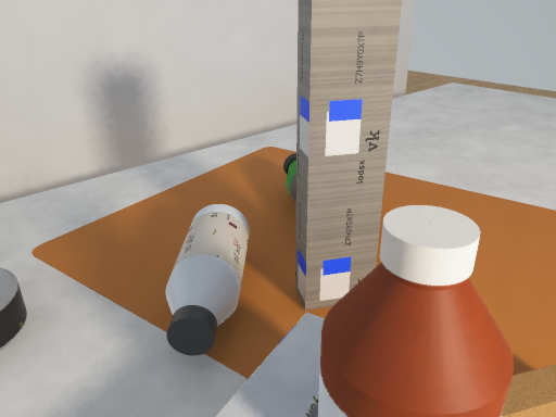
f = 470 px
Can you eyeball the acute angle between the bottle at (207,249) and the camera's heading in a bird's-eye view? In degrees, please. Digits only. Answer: 2
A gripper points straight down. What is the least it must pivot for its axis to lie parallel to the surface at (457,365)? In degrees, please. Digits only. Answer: 34
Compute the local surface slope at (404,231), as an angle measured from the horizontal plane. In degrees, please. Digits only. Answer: 0
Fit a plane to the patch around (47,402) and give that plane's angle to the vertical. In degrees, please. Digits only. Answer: 90
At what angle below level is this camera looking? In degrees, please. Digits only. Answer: 26
